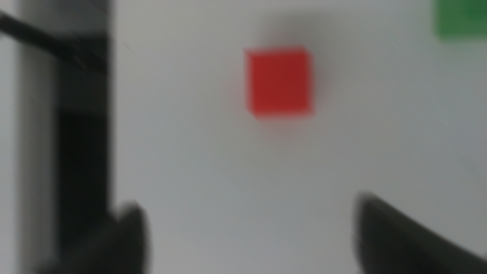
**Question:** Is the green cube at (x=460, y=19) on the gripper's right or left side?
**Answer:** Right.

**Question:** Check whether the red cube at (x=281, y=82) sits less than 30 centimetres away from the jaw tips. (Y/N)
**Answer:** Y.

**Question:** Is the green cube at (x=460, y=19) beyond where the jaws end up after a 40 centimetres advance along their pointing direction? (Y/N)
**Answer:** N.

